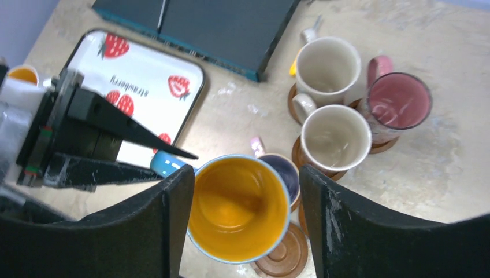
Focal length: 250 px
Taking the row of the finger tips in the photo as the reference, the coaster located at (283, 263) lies below it.
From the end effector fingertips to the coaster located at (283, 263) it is 14 inches.
